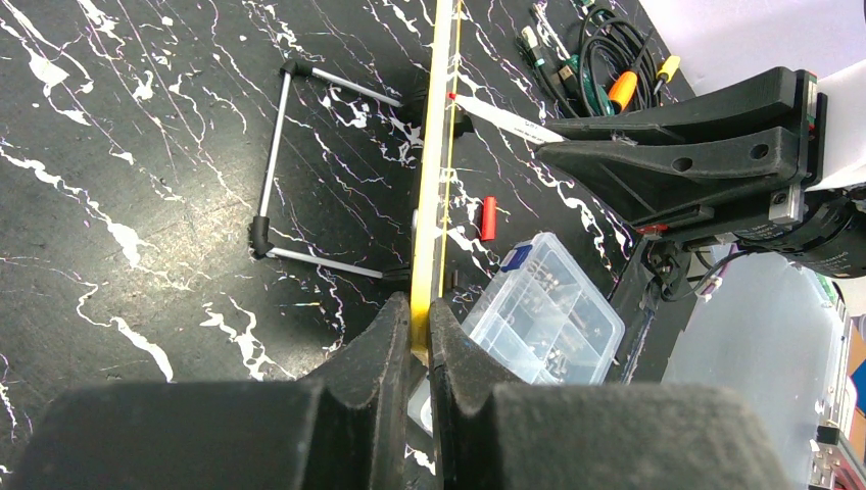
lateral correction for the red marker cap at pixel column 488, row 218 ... 6 centimetres right
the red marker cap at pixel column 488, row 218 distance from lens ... 41 centimetres
